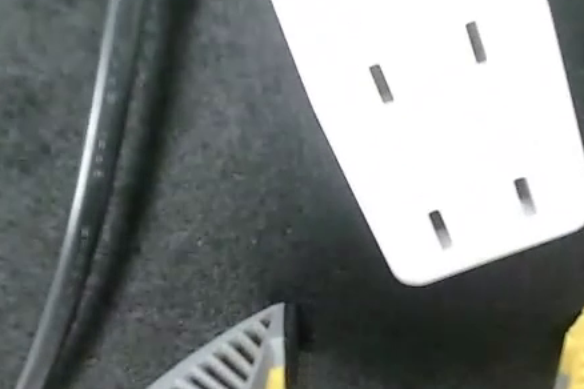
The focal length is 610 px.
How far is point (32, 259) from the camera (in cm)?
10.9
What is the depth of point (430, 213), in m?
0.084
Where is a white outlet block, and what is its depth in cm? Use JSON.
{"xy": [444, 103], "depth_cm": 7.5}
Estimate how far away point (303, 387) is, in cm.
12.3
